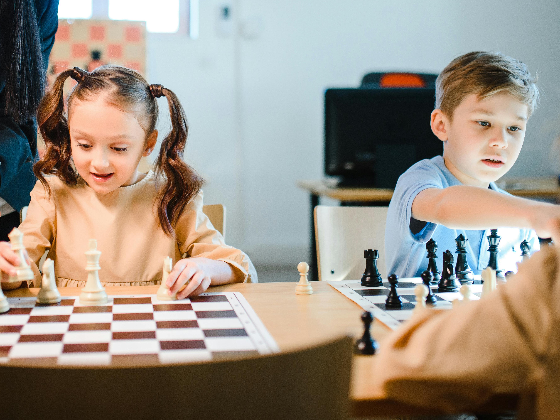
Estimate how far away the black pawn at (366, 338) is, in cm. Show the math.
Edge pixels: (370, 312), (361, 355)
Real size ≈ 6.6 cm
Apparent size = √((370 − 361)² + (355 − 312)²) = 44 px
Focal length ≈ 670 px
Depth = focal length × real size / apparent size = 670 × 6.6 / 44 = 100.5 cm
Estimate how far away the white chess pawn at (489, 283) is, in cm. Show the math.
Edge pixels: (487, 266), (488, 294)
Real size ≈ 5.5 cm
Apparent size = √((488 − 487)² + (294 − 266)²) = 28 px
Depth = focal length × real size / apparent size = 670 × 5.5 / 28 = 131.6 cm
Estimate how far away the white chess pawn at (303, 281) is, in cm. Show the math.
Edge pixels: (304, 261), (304, 295)
Real size ≈ 7.0 cm
Apparent size = 295 − 261 = 34 px
Depth = focal length × real size / apparent size = 670 × 7.0 / 34 = 137.9 cm
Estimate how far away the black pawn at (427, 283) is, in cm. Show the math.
Edge pixels: (426, 270), (432, 304)
Real size ≈ 7.1 cm
Apparent size = √((432 − 426)² + (304 − 270)²) = 35 px
Depth = focal length × real size / apparent size = 670 × 7.1 / 35 = 135.9 cm
